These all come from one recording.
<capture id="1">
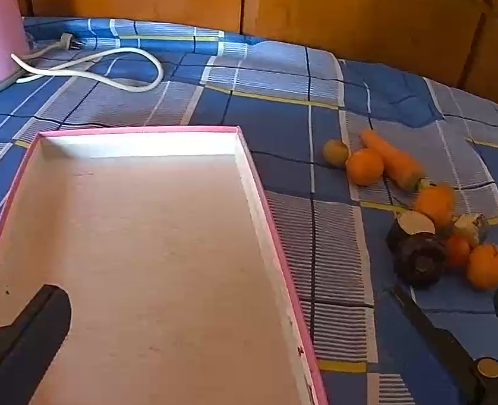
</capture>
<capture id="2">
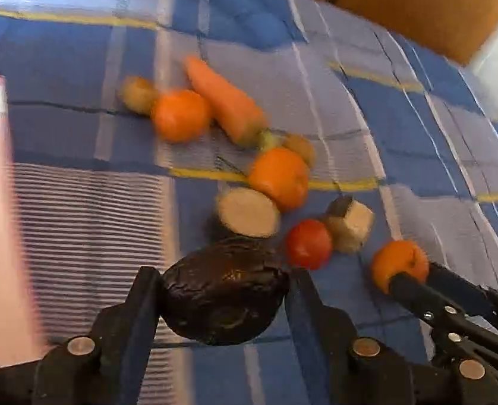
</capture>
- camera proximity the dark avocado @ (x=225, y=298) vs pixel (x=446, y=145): The dark avocado @ (x=225, y=298)
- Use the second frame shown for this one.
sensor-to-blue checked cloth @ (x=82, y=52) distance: 0.249 m
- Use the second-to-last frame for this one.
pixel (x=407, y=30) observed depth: 0.489 m
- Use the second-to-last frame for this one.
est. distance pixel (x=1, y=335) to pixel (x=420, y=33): 0.613 m
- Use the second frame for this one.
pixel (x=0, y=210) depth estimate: 0.162 m
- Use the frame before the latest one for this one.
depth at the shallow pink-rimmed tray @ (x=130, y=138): 0.305 m
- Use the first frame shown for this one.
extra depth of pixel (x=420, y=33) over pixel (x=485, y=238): 0.216 m
